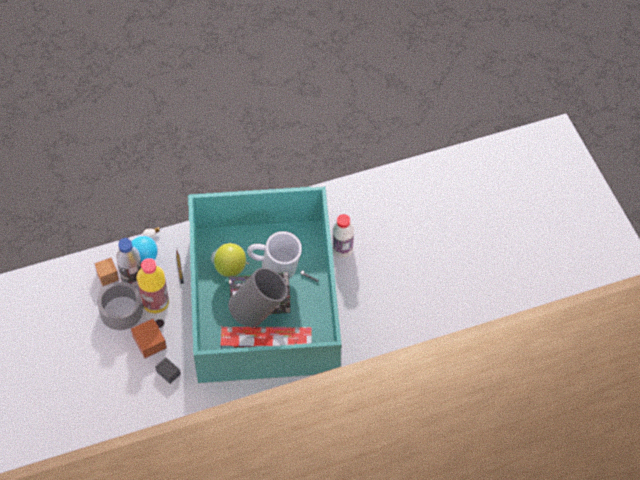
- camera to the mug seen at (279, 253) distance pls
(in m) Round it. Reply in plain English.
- The camera is separated from the mug seen at (279, 253) by 3.0m.
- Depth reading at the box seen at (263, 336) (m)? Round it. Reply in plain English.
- Measured from the camera, the box seen at (263, 336) is 2.9m away.
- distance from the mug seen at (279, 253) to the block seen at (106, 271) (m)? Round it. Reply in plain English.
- A string stretched from the mug seen at (279, 253) to the block seen at (106, 271) would measure 0.4m.
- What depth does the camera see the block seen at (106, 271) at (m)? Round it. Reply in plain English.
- The picture puts the block seen at (106, 271) at a depth of 3.0m.
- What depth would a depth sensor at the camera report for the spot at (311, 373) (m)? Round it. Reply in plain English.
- The spot at (311, 373) sits 2.9m from the camera.
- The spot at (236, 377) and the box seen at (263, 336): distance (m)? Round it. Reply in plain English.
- Straight-line distance, the spot at (236, 377) to the box seen at (263, 336): 0.1m.
